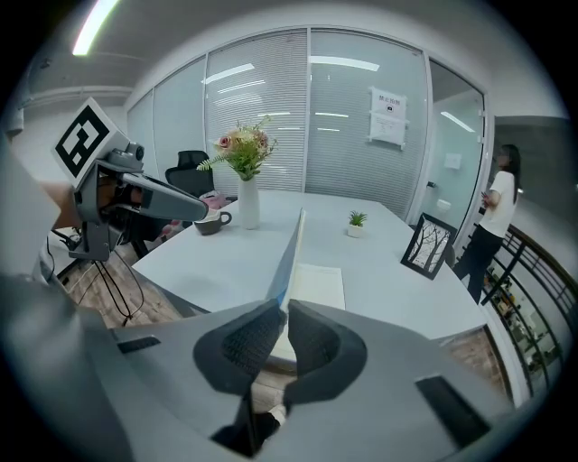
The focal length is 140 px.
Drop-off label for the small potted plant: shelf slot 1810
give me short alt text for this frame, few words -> Gripper working at a white office table
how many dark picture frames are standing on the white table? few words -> Just one
Camera-to-pixel (343, 243) range? Tell me briefly. -> Approximately 418 mm.
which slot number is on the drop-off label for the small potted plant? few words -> Shelf slot 1810
Is the notebook at (317, 284) nearer than 100 mm to the camera or not? Yes or no? -> No.
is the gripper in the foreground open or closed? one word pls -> Closed
